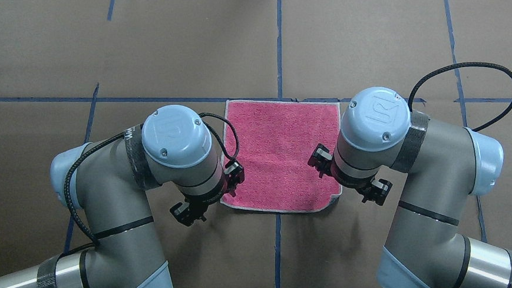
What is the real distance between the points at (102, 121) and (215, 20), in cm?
34.4
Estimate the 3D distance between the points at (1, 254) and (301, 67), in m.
0.70
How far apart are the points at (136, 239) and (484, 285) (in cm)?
41.1
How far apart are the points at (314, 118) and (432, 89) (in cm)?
26.9
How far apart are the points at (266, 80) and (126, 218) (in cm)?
49.9
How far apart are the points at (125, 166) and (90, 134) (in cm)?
42.8
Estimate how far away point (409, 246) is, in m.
0.48
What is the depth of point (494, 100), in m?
0.90
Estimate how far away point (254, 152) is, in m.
0.85
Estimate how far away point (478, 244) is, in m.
0.50
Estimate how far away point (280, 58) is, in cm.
93.5
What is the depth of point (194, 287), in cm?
76.1
